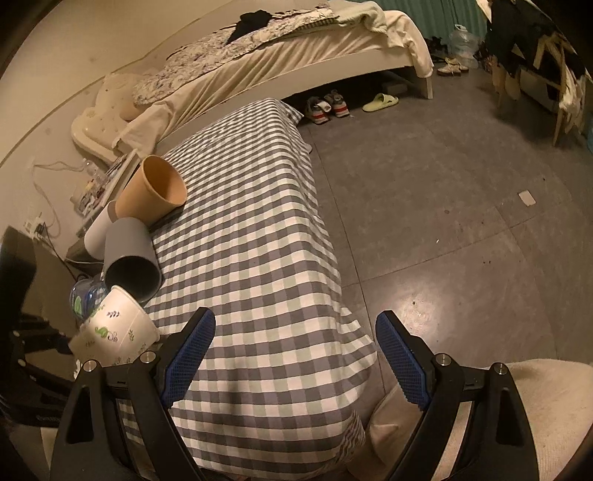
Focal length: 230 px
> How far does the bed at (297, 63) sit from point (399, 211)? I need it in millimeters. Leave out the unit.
899
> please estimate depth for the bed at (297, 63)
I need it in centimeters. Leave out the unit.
88.2
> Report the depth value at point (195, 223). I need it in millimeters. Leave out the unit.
263
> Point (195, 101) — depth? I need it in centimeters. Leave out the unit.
96.3
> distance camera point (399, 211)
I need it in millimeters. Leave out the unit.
761
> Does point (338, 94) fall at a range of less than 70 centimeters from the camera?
No
